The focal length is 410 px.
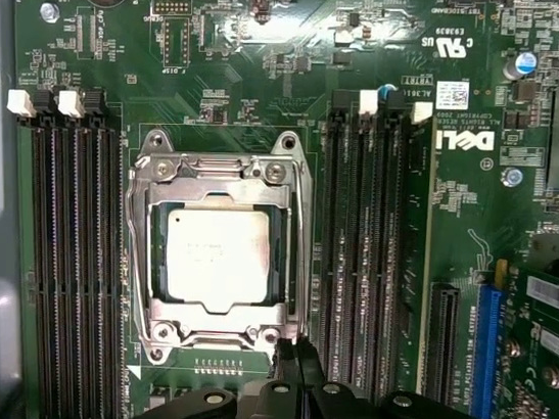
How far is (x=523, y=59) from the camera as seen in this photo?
157mm

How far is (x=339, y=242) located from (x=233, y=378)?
0.076 metres

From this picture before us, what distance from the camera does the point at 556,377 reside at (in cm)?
12.4

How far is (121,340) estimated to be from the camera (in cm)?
17.7

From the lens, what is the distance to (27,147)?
0.171 meters

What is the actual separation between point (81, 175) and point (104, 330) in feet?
0.226

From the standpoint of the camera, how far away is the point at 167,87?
170mm

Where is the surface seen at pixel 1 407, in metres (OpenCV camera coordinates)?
(-0.124, 0.088, 0.175)

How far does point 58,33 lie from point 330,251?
147 millimetres

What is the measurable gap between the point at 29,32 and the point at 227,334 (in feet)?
0.503

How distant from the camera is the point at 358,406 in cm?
10.3

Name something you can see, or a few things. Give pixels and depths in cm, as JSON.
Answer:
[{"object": "lowered cpu cover", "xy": [217, 175], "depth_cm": 16.5}]

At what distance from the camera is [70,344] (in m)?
0.176

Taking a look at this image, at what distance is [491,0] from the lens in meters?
0.164

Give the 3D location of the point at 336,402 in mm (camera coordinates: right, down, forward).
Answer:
(15, 51, 106)

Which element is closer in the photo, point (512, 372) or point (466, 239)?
point (512, 372)

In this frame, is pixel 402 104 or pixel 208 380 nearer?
pixel 402 104
